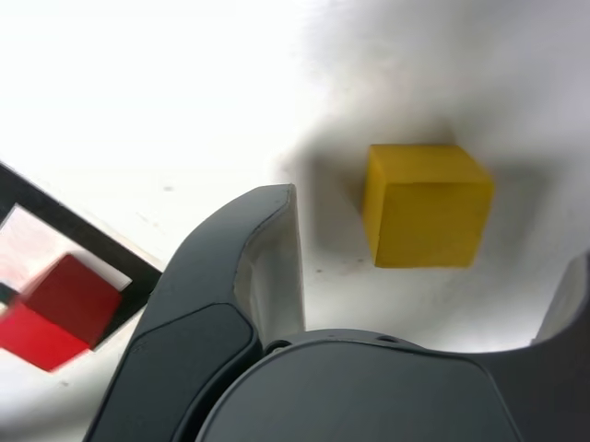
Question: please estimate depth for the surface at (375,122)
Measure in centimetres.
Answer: 15.8 centimetres

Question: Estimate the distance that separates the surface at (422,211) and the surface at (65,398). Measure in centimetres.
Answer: 30.8 centimetres

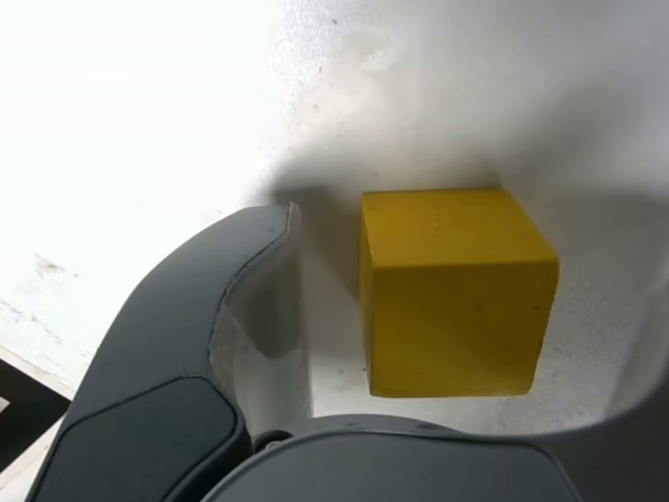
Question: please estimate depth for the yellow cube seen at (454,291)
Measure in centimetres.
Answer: 11.8 centimetres

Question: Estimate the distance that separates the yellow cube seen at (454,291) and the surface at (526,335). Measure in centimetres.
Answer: 2.2 centimetres

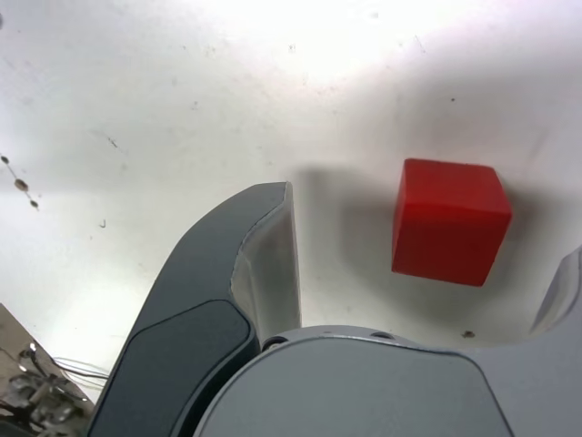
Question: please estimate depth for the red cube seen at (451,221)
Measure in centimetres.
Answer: 14.2 centimetres

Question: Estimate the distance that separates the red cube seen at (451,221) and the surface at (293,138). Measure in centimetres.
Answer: 8.6 centimetres

